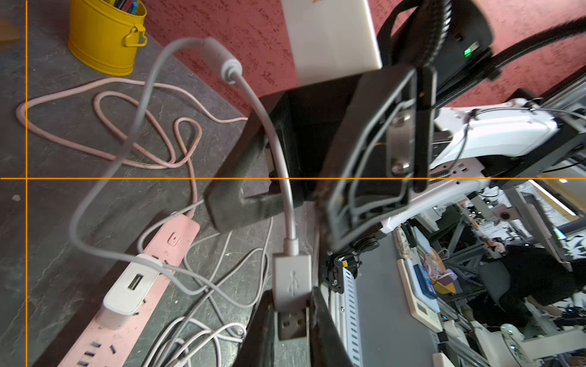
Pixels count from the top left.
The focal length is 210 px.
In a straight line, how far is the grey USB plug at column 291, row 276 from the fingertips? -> About 15 millimetres.
